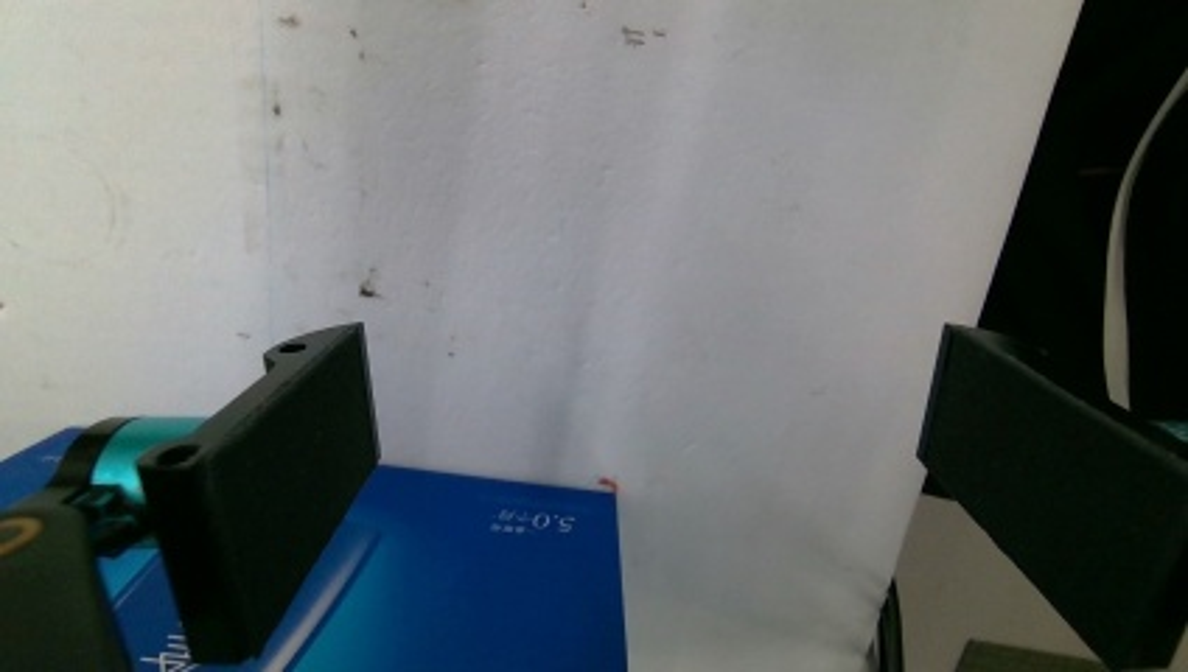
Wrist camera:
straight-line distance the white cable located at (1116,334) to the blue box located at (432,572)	391 millimeters.
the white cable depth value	347 millimeters.
